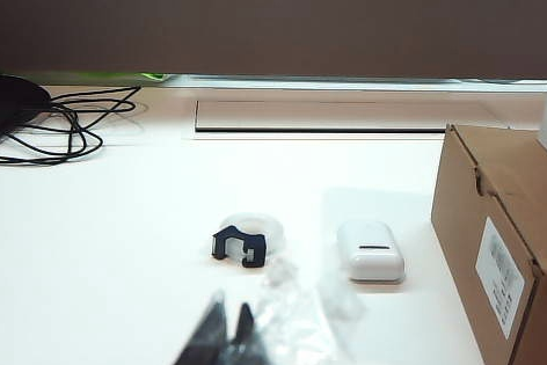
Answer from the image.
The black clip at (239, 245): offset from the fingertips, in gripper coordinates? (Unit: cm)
2.5 to the left, 19.3 down and 22.5 forward
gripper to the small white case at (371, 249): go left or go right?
right
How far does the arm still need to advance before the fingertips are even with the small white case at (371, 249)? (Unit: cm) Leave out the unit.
20.7
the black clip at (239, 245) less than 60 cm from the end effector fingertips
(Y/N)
Y
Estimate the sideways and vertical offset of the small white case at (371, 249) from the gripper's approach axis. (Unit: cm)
6.8 to the right and 18.0 down
